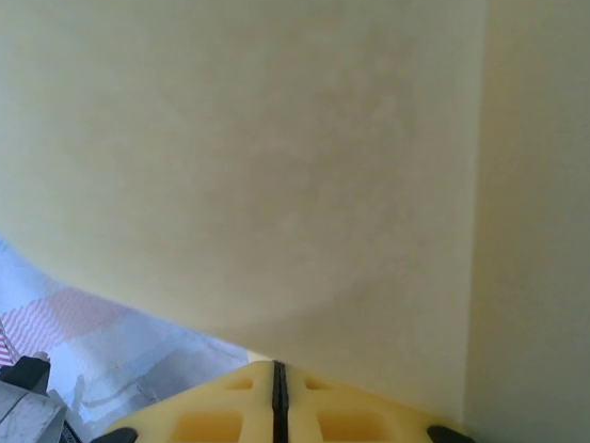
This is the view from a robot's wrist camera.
Prompt: Say the depth of the spot at (334, 301). Use a full sentence.
Response: From the lens, the spot at (334, 301) is about 8.0 cm away.

Prompt: Measure the spot at (407, 395) to the spot at (300, 318), straight line. Use a full sentence.
Response: The Euclidean distance from the spot at (407, 395) to the spot at (300, 318) measures 2.5 cm.

Prompt: How much distance separates the camera from the spot at (260, 396)? Use a full sentence.
Response: The spot at (260, 396) has a depth from the camera of 7.2 cm.

Prompt: Find the distance between the spot at (205, 421) and the camera. Use a full sentence.
Response: The distance from the camera to the spot at (205, 421) is 6.9 cm.

Prompt: Estimate the real-world distance between the spot at (334, 301) and the spot at (357, 295). Use a full sentence.
Response: Going straight from the spot at (334, 301) to the spot at (357, 295) covers 0.6 cm.

